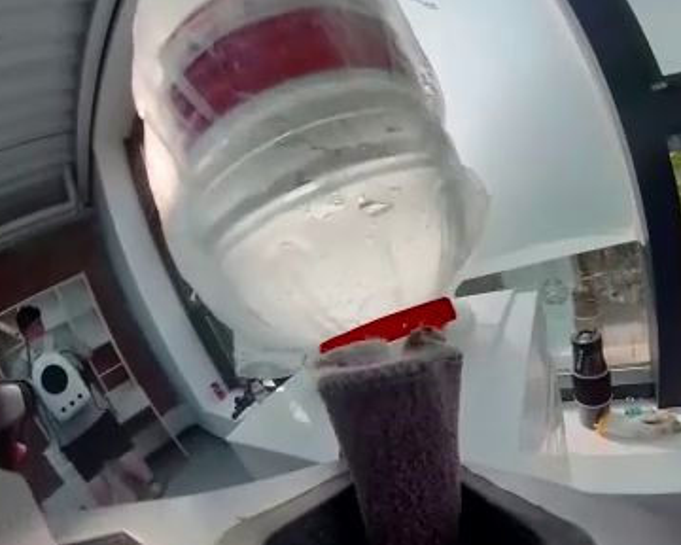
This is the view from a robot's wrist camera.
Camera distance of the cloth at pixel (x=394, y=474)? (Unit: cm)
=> around 5.9 cm
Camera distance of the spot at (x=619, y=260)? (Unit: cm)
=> around 48.7 cm
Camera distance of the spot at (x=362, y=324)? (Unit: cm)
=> around 20.6 cm
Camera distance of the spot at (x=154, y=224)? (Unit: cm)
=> around 225.1 cm
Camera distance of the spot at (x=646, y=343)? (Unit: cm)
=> around 46.2 cm
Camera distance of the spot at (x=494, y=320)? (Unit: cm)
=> around 25.1 cm
